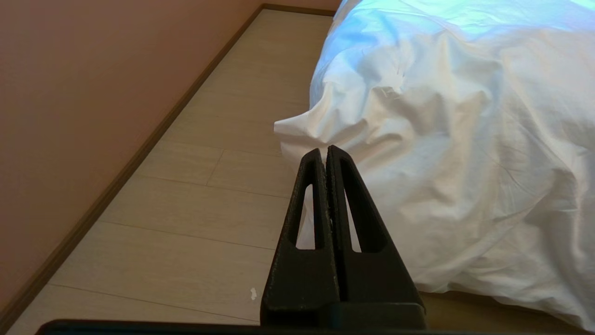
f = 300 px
* **closer to viewer the spot at pixel x=571, y=113 vs the spot at pixel x=143, y=288:** the spot at pixel x=571, y=113
* **distance between the spot at pixel x=61, y=244 and the spot at pixel x=69, y=84:** 42 centimeters
* **the spot at pixel x=22, y=74 ↔ the spot at pixel x=474, y=54 distance:** 87 centimeters
* **the spot at pixel x=474, y=54 z-depth:** 40 centimeters
* **camera-to-spot at pixel x=175, y=16 distance:** 121 centimeters
